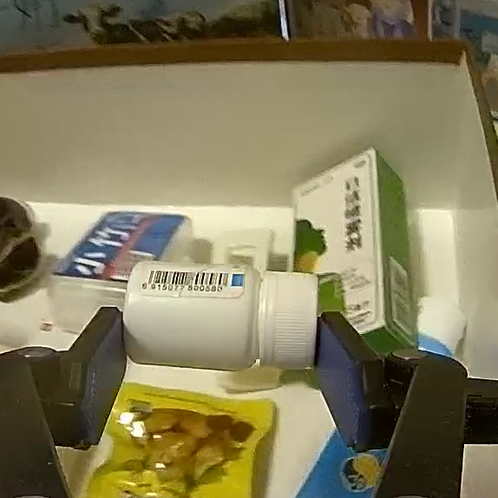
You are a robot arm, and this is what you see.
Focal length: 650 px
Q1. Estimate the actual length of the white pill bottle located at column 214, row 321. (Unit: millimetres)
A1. Estimated 42 millimetres.

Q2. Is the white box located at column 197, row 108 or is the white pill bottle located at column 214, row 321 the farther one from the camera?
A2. The white box is more distant.

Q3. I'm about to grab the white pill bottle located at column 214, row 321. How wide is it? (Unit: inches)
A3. About 1.0 inches, judging by the image.

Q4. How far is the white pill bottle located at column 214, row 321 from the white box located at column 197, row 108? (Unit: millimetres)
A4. Just about 229 millimetres.

